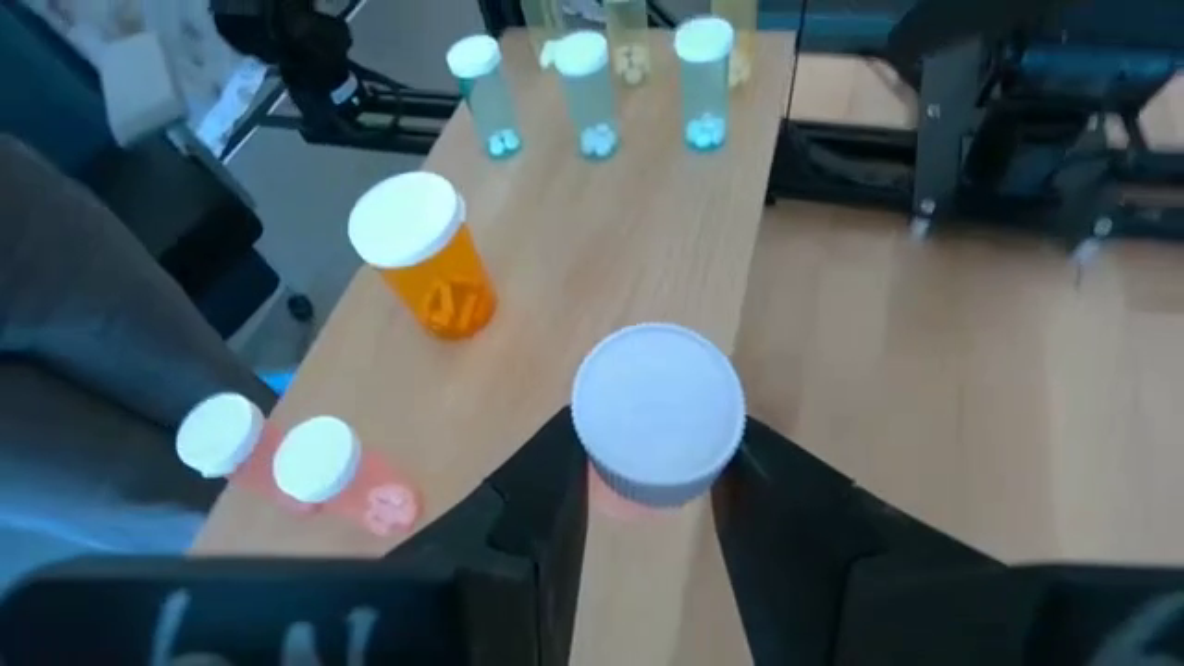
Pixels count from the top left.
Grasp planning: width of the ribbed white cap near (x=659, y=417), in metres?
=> 0.024 m
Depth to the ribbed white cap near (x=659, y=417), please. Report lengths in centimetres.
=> 8.5 cm
